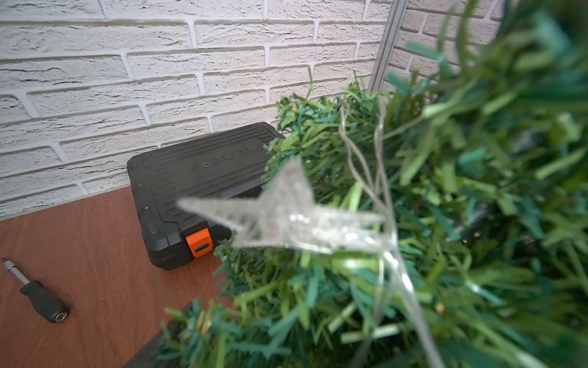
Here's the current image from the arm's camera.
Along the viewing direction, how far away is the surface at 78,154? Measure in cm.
44.8 centimetres
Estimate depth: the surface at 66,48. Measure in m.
0.356 metres
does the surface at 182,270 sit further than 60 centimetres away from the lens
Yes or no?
no
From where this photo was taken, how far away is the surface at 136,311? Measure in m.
0.319 metres
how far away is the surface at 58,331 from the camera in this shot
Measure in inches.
11.6 inches
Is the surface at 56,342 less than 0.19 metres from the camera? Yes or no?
no
